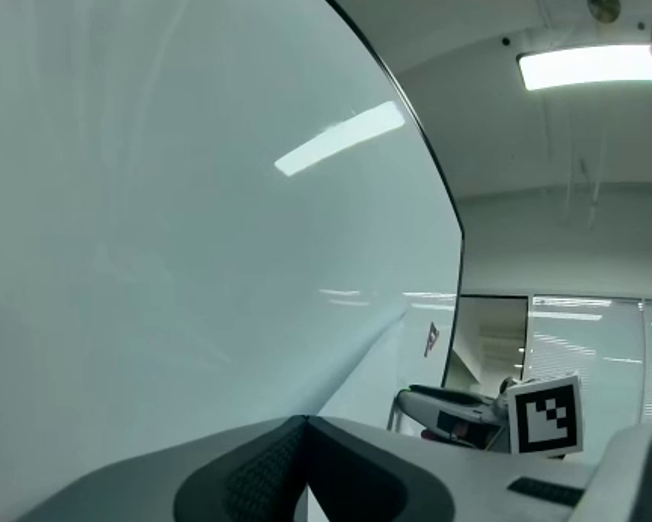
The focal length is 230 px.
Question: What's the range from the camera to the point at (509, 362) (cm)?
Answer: It's about 305.2 centimetres away.

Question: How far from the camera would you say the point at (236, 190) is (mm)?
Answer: About 118 millimetres from the camera.

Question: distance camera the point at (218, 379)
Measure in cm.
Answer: It's roughly 9.8 centimetres from the lens.

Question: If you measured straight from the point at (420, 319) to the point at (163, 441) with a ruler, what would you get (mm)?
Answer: That's roughly 315 millimetres.

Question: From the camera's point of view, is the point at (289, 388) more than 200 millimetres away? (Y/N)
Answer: N.

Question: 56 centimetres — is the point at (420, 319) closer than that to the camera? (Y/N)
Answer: Y.

